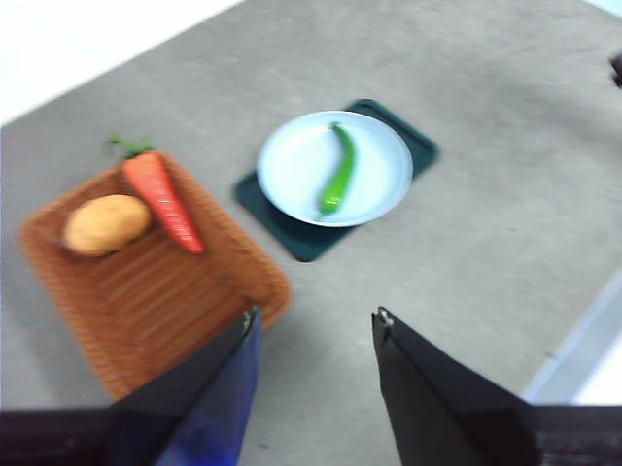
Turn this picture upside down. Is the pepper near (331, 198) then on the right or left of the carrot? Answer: Left
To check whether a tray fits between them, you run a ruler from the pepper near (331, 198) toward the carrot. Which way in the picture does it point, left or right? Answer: Left
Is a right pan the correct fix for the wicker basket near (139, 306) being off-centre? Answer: No
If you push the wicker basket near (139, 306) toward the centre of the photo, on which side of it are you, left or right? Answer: Left
